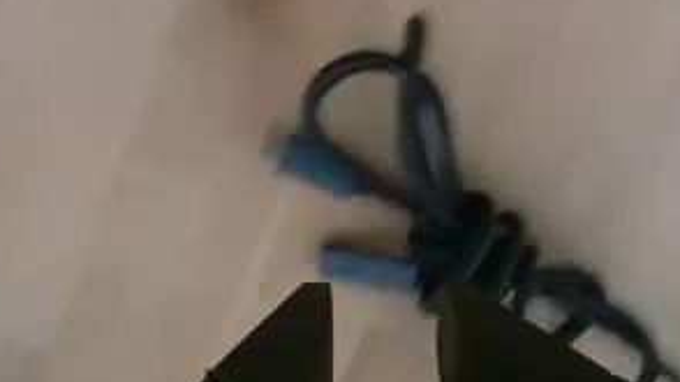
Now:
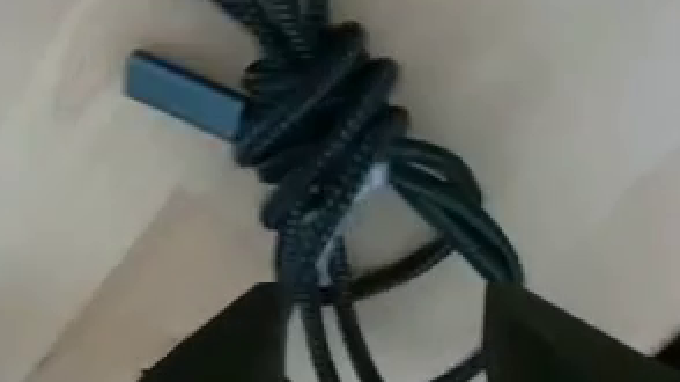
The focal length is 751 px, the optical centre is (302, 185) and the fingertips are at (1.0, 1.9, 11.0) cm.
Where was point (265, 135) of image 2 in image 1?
[435, 288]
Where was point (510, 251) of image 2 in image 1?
[639, 321]
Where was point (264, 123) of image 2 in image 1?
[433, 281]
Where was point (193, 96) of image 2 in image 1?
[373, 269]
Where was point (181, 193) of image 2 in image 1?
[374, 332]
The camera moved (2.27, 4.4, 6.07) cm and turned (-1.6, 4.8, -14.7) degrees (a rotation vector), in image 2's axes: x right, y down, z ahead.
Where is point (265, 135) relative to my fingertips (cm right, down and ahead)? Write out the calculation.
In image 1: (435, 288)
Lens distortion: small
With the camera's turn undone = (435, 288) rotated by (1.6, -4.8, 14.7) degrees = (344, 288)
Parallax in y = 288 - 135 = 153 px
Pixels from centre = 288 - 185 = 103 px
Depth = (focal length · move down - pixels from centre · move ahead) / parallax = (751 · 4.4 - 103 · 6.07) / 153 = (3304.4 - 625.21) / 153 = 2679.19 / 153 = 17.5 cm
Right of the camera = (x - centre x) · depth / focal length = (265 - 302) · 17.5 / 751 = -0.9 cm
Down from the camera = (y - centre y) · depth / focal length = (135 - 185) · 17.5 / 751 = -1.2 cm
Offset = (right, down, depth) - fingertips = (-0.9, -1.2, 17.5) - (1.0, 1.9, 11.0) = (-1.9, -3.1, 6.5) cm
Between the fingers? no
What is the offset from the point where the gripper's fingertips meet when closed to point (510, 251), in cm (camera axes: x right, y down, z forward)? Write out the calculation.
In image 1: (639, 321)
Lens distortion: small
With the camera's turn undone = (639, 321) rotated by (1.6, -4.8, 14.7) degrees = (524, 366)
Parallax in y = 366 - 251 = 115 px
Pixels from centre = 366 - 185 = 181 px
Depth = (focal length · move down - pixels from centre · move ahead) / parallax = (751 · 4.4 - 181 · 6.07) / 115 = (3304.4 - 1098.67) / 115 = 2205.73 / 115 = 19.2 cm
Right of the camera = (x - centre x) · depth / focal length = (510 - 302) · 19.2 / 751 = 5.3 cm
Down from the camera = (y - centre y) · depth / focal length = (251 - 185) · 19.2 / 751 = 1.7 cm
Offset = (right, down, depth) - fingertips = (5.3, 1.7, 19.2) - (1.0, 1.9, 11.0) = (4.3, -0.2, 8.2) cm
Between the fingers? no
